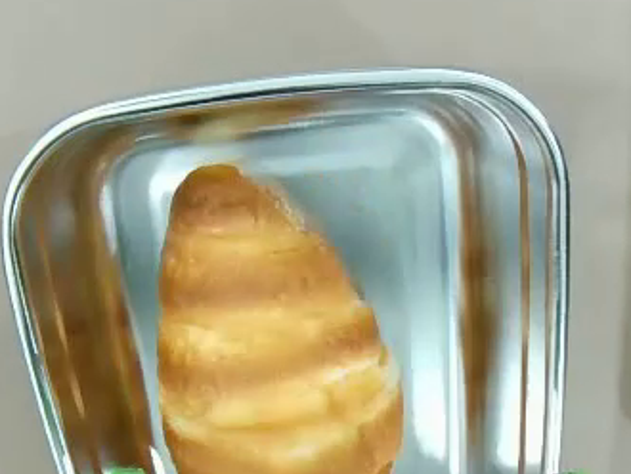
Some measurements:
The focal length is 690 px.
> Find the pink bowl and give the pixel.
I don't see any pink bowl in this image.
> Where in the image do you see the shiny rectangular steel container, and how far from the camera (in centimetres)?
(412, 192), 20.1 cm
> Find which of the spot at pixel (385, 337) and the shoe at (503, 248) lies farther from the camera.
I don't see the shoe anywhere in the frame.
